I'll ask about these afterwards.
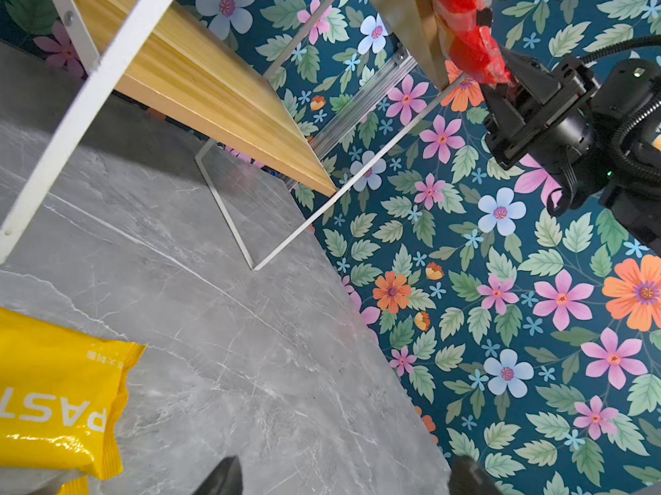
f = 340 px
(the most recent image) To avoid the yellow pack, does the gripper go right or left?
Right
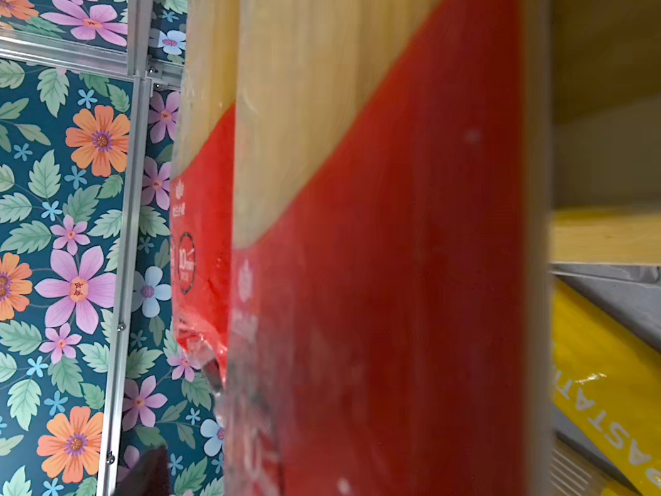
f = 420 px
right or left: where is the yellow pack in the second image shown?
Right
